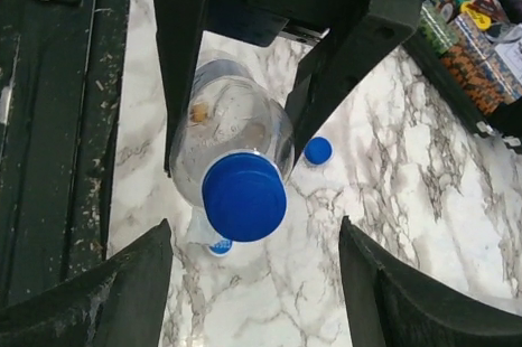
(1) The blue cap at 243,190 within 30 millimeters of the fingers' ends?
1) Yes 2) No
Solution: 1) Yes
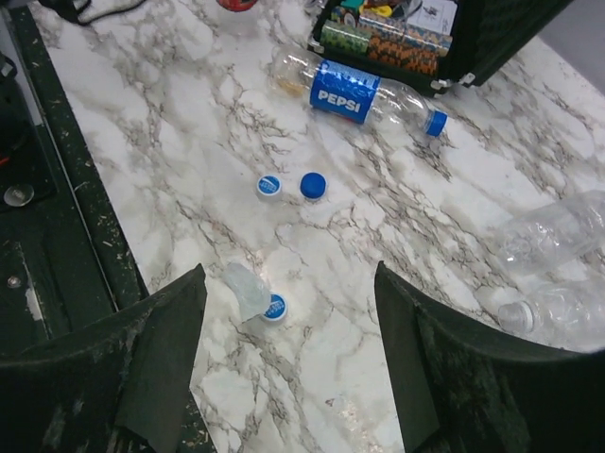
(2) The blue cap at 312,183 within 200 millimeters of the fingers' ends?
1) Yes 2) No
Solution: 2) No
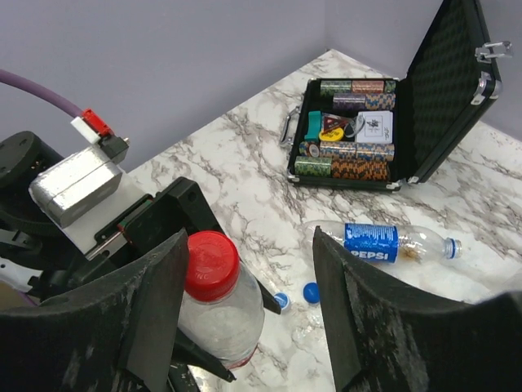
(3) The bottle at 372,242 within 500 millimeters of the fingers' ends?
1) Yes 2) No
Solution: 1) Yes
